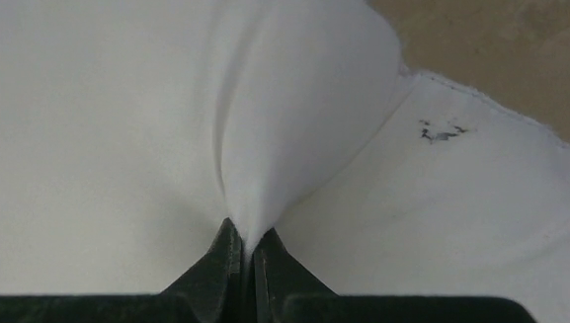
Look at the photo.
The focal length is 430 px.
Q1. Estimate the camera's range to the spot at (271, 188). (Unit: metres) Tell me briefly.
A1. Measured from the camera, the spot at (271, 188) is 0.143 m away.

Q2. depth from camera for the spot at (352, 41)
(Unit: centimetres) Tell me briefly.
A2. In this image, the depth of the spot at (352, 41) is roughly 18.5 cm.

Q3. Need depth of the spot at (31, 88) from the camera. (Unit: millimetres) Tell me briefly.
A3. Looking through the camera, the spot at (31, 88) is about 189 mm away.

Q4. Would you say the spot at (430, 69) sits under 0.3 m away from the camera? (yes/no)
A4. no

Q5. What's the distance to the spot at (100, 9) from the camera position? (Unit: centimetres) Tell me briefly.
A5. Seen from the camera, the spot at (100, 9) lies at a depth of 18.5 cm.

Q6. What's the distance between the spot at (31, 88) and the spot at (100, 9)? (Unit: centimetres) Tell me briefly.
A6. The real-world distance between the spot at (31, 88) and the spot at (100, 9) is approximately 4.9 cm.

